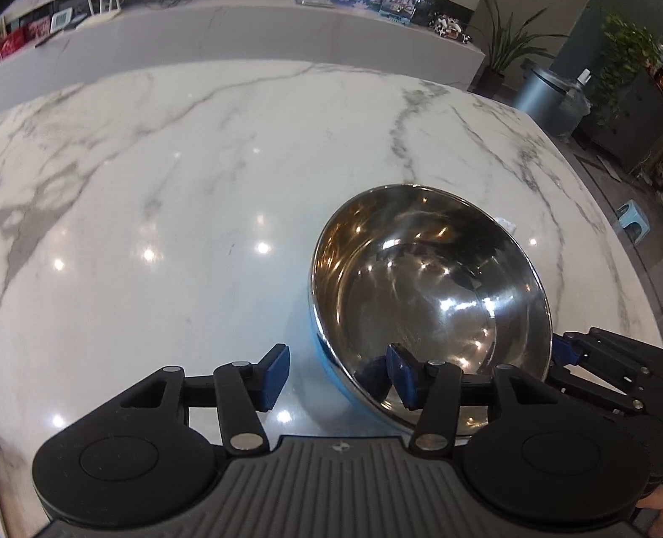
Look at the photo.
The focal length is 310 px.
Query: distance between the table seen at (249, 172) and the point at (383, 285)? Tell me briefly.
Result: Best guess: 14.8 cm.
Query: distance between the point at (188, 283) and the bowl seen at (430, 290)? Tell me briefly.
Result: Best guess: 14.7 cm.
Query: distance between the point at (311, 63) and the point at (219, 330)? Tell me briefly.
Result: Best guess: 39.1 cm.
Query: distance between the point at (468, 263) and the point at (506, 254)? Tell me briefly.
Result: Best guess: 2.5 cm.
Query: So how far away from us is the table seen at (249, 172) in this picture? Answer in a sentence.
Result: The depth is 24.2 cm.
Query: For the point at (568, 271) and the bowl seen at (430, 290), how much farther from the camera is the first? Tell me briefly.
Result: 10.2 cm.
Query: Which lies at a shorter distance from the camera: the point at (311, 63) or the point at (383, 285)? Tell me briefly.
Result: The point at (383, 285), I think.
